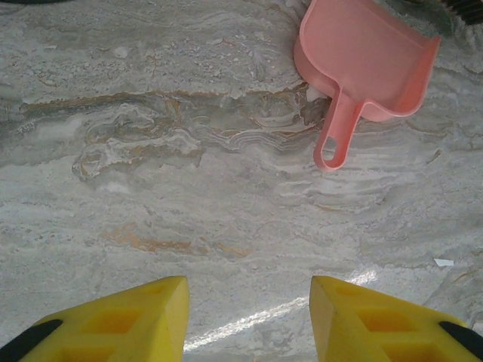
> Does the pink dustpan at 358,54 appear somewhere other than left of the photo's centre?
Yes.
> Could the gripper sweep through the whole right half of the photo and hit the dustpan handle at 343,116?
Yes.
